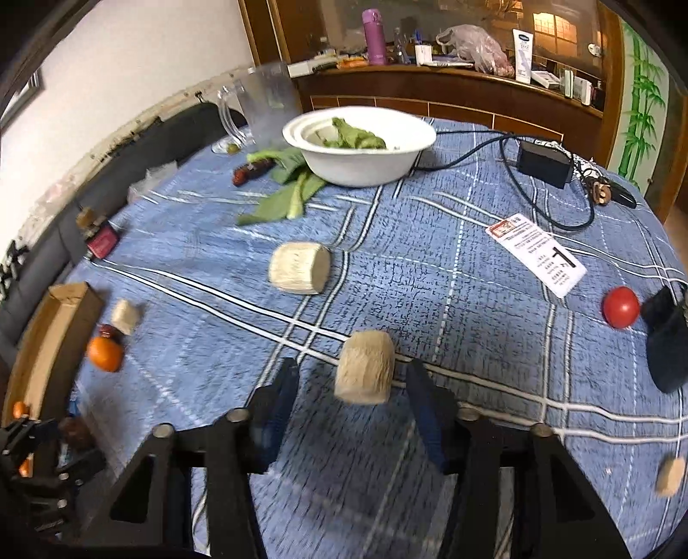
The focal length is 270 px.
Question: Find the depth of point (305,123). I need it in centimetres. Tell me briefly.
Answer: 24.2 cm.

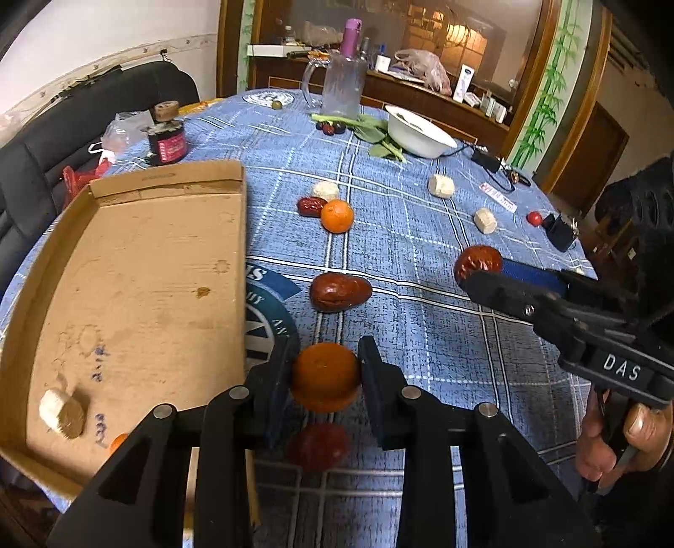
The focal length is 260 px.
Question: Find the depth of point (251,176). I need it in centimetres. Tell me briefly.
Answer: 29.1 cm.

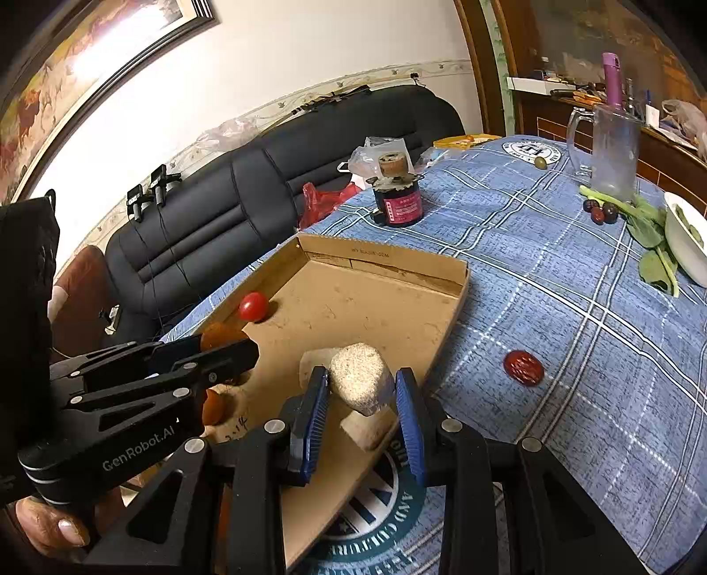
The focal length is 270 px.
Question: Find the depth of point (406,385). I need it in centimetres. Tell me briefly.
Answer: 10.4 cm.

